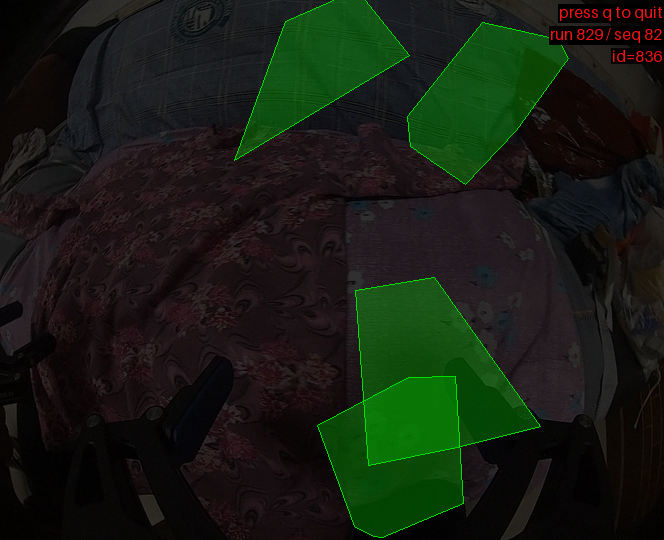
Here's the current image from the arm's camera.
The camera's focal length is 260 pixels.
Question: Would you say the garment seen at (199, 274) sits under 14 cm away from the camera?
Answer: No

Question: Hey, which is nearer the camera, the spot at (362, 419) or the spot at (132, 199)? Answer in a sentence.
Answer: Comparing how far the spot at (362, 419) and the spot at (132, 199) are from the camera, the nearer is the spot at (362, 419).

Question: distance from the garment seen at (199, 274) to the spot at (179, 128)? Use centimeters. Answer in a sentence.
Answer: In the real scene, the garment seen at (199, 274) and the spot at (179, 128) are separated by 41.2 cm, point to point.

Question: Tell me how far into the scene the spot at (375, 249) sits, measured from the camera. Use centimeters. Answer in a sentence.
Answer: The camera sees the spot at (375, 249) at a depth of 24.9 cm.

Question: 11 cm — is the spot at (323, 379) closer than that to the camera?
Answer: No

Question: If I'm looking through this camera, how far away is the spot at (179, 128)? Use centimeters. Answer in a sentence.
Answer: The camera depth at the spot at (179, 128) is 39.1 cm.

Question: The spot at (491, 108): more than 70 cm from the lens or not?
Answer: No

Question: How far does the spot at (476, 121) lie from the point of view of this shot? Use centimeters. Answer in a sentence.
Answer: The z-distance from the camera to the spot at (476, 121) is 36.8 cm.

